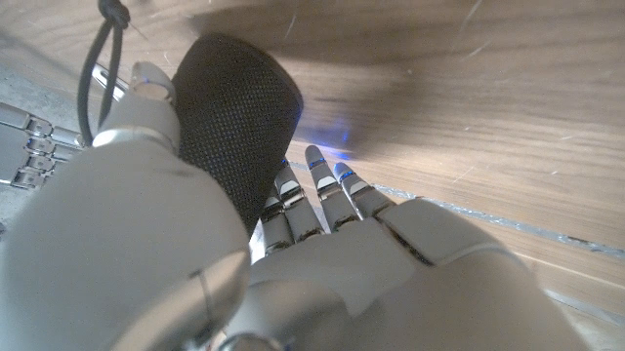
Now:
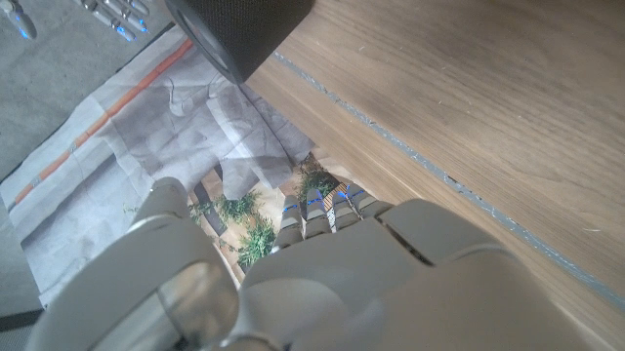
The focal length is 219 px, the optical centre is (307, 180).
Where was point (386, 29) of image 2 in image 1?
[433, 115]
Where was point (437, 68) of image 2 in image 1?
[548, 140]
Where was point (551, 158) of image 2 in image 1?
out of view
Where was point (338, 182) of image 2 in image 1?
hidden
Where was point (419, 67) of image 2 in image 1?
[505, 143]
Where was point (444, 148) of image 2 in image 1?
[560, 214]
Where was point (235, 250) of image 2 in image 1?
out of view
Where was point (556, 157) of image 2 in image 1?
out of view
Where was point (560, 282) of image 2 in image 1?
out of view
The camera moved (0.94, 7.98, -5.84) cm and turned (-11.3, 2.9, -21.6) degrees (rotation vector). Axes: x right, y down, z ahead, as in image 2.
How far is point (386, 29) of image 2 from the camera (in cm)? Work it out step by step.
In image 1: (433, 115)
Lens distortion: small, but non-square pixels can throw off triangulation
Depth by eye: about 16.9 cm
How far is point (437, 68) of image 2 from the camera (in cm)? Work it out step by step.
In image 1: (548, 140)
Lens distortion: small, but non-square pixels can throw off triangulation
Depth by eye: about 16.1 cm
